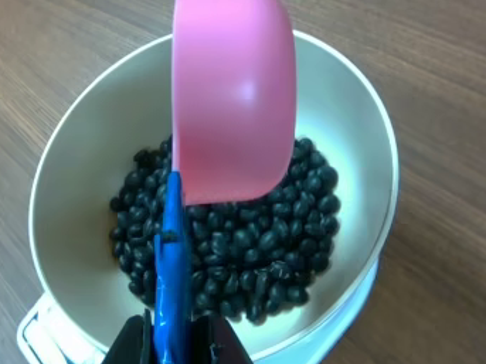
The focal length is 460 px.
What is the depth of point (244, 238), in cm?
22.8
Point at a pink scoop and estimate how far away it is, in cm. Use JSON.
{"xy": [234, 50], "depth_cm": 12.7}
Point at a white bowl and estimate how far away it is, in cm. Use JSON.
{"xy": [115, 122], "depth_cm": 26.3}
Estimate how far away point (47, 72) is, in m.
0.43
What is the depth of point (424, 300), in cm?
23.9
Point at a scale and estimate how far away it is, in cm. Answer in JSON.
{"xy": [64, 357], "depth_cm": 27.8}
